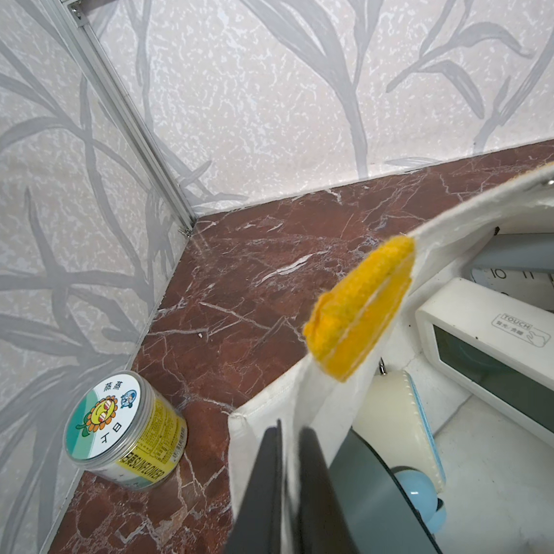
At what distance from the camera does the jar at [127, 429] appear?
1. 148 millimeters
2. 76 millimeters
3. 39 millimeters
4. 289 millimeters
4. 289 millimeters
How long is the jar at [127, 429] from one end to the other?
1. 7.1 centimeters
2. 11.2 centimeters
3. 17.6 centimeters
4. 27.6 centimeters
2. 11.2 centimeters
